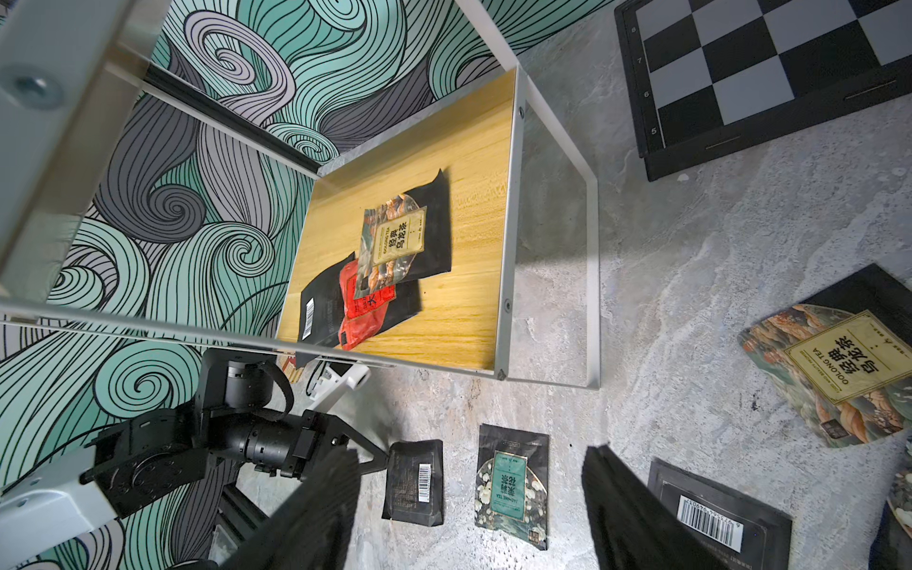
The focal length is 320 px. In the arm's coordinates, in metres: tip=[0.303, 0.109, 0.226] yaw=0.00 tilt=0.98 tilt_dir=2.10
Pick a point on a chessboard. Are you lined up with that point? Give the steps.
Chessboard: pixel (739, 72)
Where the gripper would land if it went straight down: (631, 425)
Gap right in the image ≈ 0.121 m
Gap up in the image ≈ 0.242 m
Image right, in the arm's axes = (cos(yaw), sin(yaw)) = (cos(0.00), sin(0.00)) = (1.000, 0.000)
Image up, in the arm's axes = (-sin(yaw), cos(yaw)) = (0.000, 1.000)
Move = gap right * image right + gap up * image up = 0.121 * (1.000, 0.000) + 0.242 * (0.000, 1.000) = (0.121, 0.242) m
Goal = tip + move = (0.303, 0.109) + (0.121, 0.242) = (0.424, 0.351) m
Distance to move = sqrt(0.121^2 + 0.242^2) = 0.271 m
Lined up (within 0.02 m)? 0.271 >= 0.02, so no
